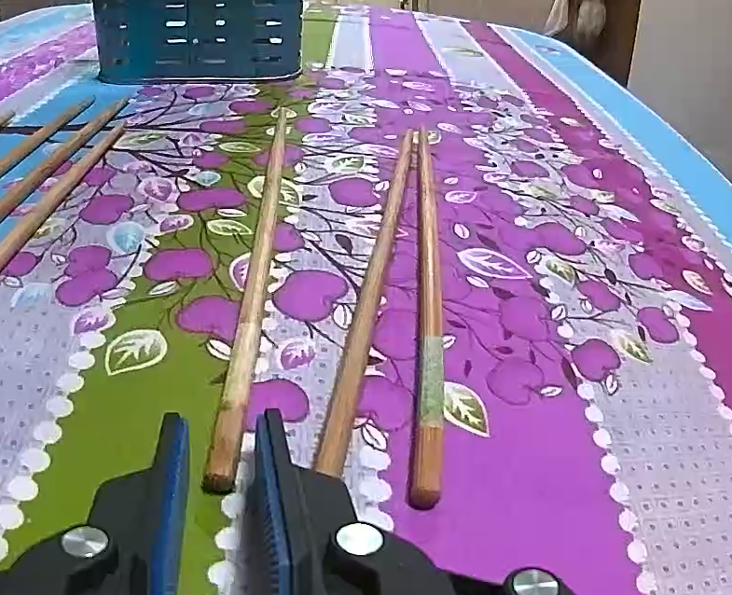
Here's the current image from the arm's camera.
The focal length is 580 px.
Query: Is the separation between the surface at (199, 149) and the camera under 200 millimetres?
A: No
B: Yes
Result: A: No
Query: Can you estimate how far the surface at (664, 87) is from the surface at (501, 237)?
A: 1538 millimetres
B: 808 millimetres
Result: A: 1538 millimetres
Query: which is nearer, the surface at (468, 2) or the surface at (501, 237)
A: the surface at (501, 237)
B: the surface at (468, 2)
Result: A: the surface at (501, 237)
